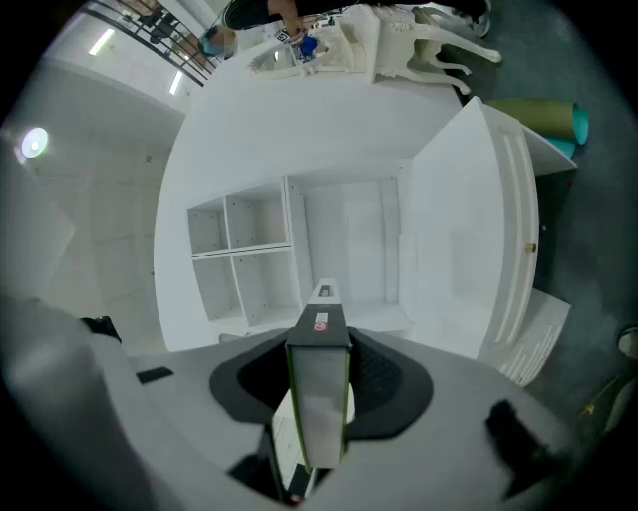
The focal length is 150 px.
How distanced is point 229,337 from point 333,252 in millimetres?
802

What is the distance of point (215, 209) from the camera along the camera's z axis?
0.841 metres

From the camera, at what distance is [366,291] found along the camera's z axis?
0.842 m

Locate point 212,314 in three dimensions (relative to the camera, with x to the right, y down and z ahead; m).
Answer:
(-0.687, 0.397, 0.808)

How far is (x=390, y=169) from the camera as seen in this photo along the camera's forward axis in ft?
1.867

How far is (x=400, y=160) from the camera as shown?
487 mm

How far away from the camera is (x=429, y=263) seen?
468 millimetres

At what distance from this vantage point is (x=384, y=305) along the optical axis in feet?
2.580

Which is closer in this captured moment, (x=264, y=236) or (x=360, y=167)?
(x=360, y=167)

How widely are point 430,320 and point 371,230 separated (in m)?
0.517

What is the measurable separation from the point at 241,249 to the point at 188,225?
414mm

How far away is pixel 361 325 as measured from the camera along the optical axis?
65.3 cm

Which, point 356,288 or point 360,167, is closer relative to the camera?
point 360,167

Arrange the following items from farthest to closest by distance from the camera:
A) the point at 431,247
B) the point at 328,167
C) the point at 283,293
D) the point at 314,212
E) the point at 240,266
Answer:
the point at 283,293
the point at 314,212
the point at 240,266
the point at 328,167
the point at 431,247

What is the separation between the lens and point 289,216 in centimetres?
59.8

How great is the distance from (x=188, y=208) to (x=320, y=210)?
30.37 inches

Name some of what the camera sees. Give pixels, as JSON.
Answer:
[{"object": "book", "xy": [319, 400]}]

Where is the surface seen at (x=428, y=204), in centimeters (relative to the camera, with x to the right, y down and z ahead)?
(37.5, -17.0, 44.3)
